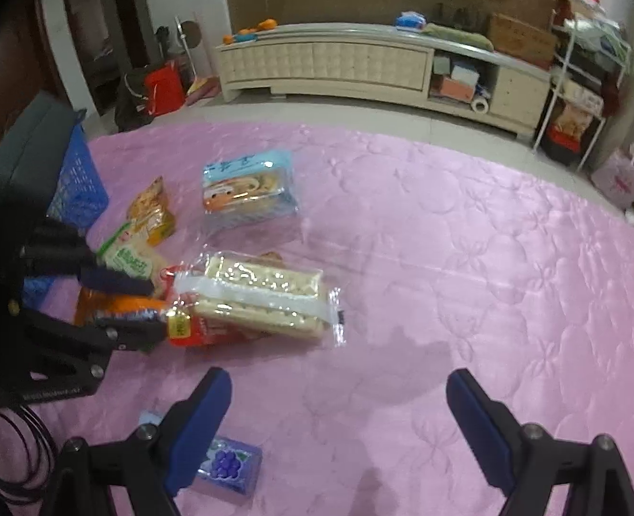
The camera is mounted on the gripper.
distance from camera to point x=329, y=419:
5.7 inches.
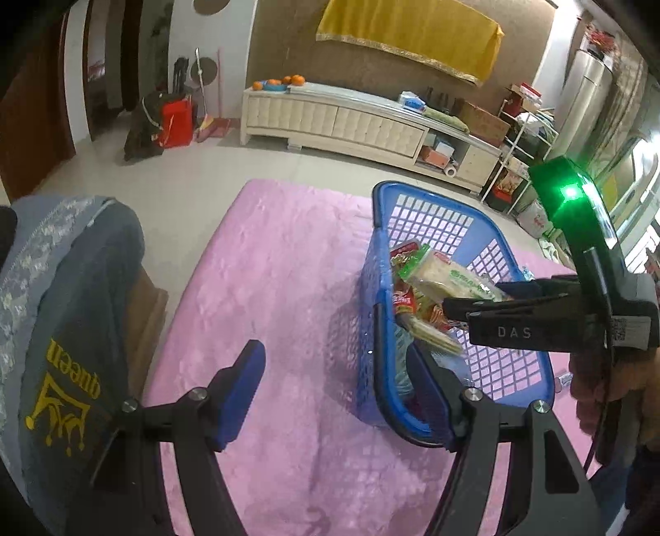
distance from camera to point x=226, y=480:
6.0 inches.
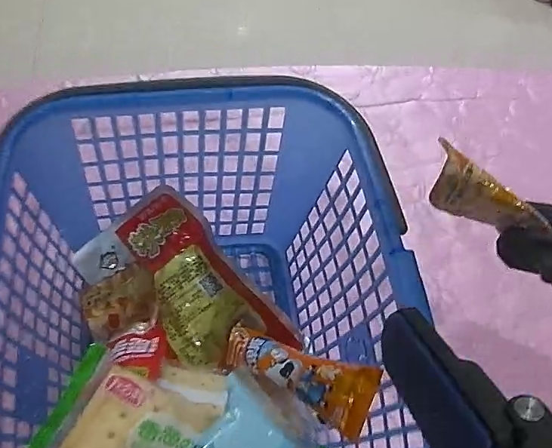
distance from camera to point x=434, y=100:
16.2 inches.
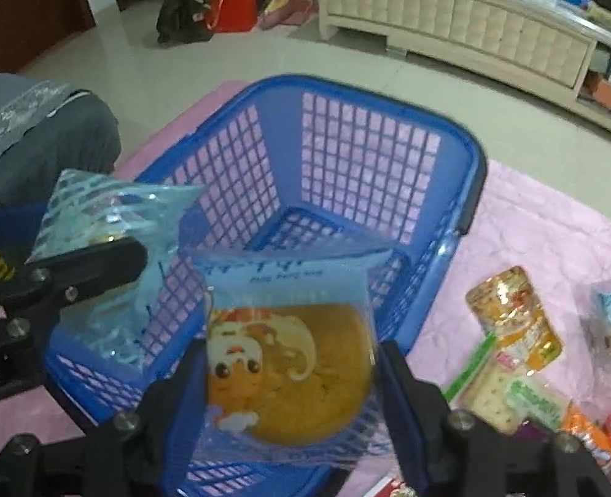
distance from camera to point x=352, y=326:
4.4 inches.
